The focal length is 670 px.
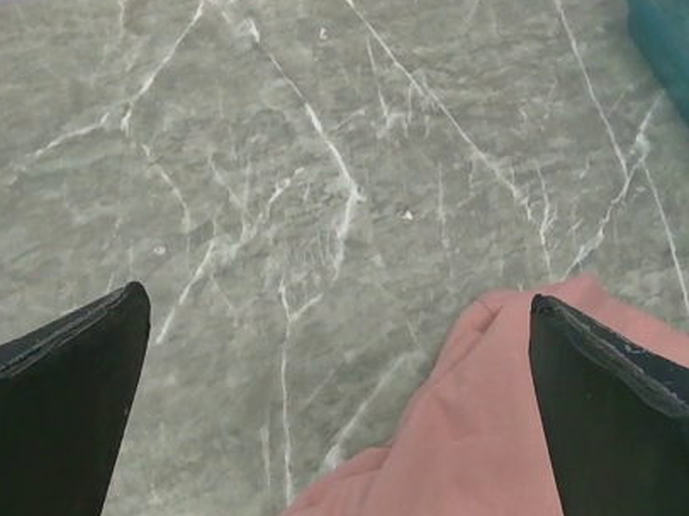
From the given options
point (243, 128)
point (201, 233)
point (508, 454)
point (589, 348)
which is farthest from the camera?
point (243, 128)

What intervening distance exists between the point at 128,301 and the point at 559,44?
0.575m

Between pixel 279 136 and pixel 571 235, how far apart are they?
236 millimetres

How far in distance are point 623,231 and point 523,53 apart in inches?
7.80

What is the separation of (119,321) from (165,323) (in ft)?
0.981

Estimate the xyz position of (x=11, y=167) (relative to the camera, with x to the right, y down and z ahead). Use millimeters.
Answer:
(-235, -64, 469)

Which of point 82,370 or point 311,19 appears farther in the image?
point 311,19

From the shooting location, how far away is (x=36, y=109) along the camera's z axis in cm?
49.8

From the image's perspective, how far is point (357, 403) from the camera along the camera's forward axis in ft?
1.360

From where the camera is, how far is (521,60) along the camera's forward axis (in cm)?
59.6

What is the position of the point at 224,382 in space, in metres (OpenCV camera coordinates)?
(-0.073, 0.076, 0.410)

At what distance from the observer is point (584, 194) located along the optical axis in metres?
0.524

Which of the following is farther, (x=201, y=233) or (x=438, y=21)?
(x=438, y=21)

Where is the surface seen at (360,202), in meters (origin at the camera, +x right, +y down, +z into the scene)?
(0.012, -0.041, 0.491)

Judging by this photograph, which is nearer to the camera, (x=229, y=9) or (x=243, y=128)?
(x=243, y=128)

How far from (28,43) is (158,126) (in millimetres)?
137

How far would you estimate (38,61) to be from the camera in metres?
0.522

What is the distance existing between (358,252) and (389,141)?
10.7 centimetres

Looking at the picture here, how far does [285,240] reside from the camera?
0.467 metres

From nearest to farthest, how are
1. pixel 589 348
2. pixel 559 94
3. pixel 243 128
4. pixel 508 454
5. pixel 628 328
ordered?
pixel 589 348
pixel 508 454
pixel 628 328
pixel 243 128
pixel 559 94

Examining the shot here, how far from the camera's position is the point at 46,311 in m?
0.419

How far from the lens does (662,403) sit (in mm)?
86

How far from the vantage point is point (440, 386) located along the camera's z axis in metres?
0.383
